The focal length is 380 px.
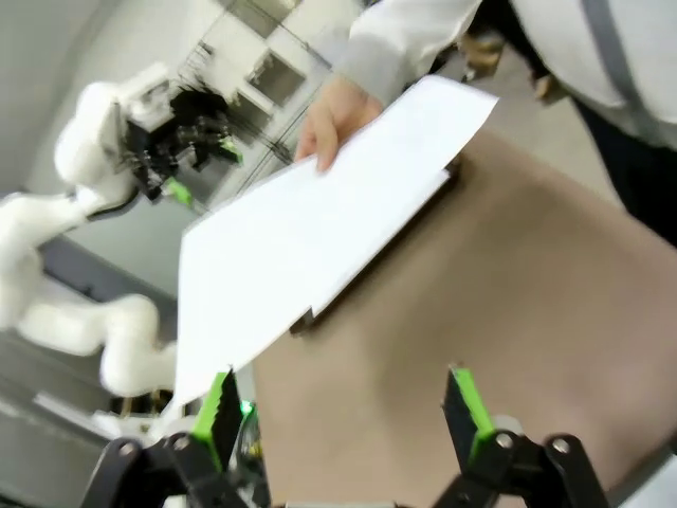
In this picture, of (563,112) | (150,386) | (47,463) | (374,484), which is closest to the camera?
(374,484)

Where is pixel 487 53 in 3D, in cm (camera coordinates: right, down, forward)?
(85.4, -121.3, 187.3)

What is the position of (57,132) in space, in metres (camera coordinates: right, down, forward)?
(-3.143, -1.446, 3.252)

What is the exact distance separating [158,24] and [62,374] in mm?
3574

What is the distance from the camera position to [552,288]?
0.343 m

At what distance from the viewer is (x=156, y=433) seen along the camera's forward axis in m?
1.159

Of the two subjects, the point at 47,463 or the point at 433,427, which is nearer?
the point at 433,427

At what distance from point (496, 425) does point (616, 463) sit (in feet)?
0.763

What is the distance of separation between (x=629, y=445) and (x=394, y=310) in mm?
341

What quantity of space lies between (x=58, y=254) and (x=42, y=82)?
2.262 meters

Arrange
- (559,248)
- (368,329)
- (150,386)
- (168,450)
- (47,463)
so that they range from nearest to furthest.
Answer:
(168,450) → (559,248) → (368,329) → (150,386) → (47,463)

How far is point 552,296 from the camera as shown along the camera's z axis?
1.111 feet

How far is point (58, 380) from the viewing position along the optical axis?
285.9cm

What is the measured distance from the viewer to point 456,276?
1.480 feet

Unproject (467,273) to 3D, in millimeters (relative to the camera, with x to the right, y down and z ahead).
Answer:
(152, 13, 439)

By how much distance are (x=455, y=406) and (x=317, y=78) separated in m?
3.973

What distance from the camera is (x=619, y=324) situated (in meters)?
0.271

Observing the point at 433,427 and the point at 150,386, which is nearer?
the point at 433,427

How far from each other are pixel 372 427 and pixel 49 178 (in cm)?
472.3

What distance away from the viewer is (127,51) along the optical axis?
119.73 inches

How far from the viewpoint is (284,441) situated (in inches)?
21.53

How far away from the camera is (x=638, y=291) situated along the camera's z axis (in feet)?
0.879
